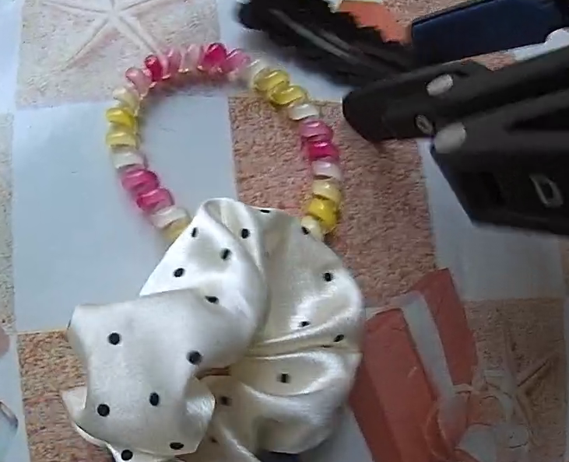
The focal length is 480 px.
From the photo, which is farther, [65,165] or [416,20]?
[416,20]

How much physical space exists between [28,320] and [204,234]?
0.178 ft

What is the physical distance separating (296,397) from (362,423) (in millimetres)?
40

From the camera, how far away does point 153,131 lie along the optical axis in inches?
5.30

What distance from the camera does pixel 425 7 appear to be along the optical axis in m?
0.18

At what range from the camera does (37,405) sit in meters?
0.11

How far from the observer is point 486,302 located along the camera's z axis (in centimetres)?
15.6

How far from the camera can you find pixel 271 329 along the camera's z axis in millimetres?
112

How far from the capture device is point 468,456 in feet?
0.47

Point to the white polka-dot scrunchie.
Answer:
(223, 397)

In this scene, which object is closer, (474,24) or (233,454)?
(233,454)

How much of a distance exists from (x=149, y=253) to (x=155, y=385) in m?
0.05

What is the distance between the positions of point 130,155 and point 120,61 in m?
0.03

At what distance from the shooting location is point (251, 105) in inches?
5.72

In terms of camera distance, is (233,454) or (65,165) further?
(65,165)

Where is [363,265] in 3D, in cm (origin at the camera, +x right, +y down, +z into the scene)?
(2.4, 1.0, 14.4)

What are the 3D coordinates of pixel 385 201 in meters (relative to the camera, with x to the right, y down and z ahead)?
(0.032, -0.010, 0.151)

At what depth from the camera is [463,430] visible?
0.14 metres
